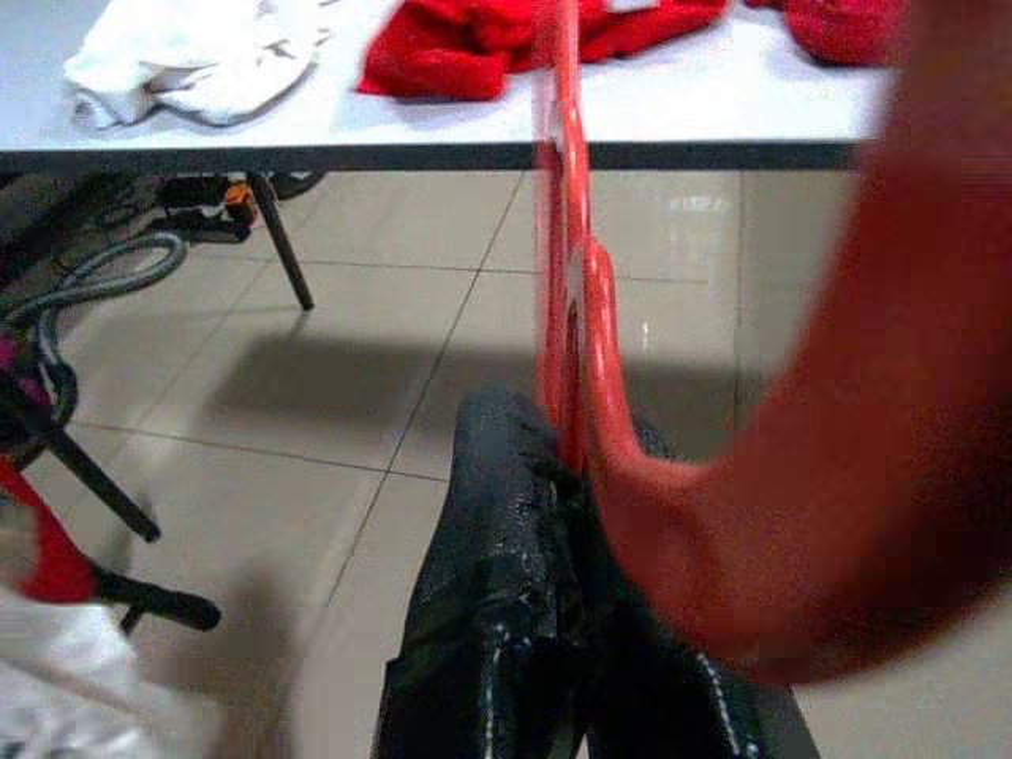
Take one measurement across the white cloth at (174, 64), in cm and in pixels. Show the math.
True span ≈ 15.3 cm
Edge pixels: (65, 64), (309, 64)
Span in pixels = 309 − 65 = 244 px
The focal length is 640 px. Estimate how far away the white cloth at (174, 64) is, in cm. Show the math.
Depth = focal length × true span / span in pixels = 640 × 15.3 / 244 = 40.1 cm
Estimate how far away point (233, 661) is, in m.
0.895
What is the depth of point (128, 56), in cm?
40.3
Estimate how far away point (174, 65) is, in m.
0.398
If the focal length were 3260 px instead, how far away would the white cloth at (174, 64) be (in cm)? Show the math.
Depth = focal length × true span / span in pixels = 3260 × 15.3 / 244 = 204.4 cm
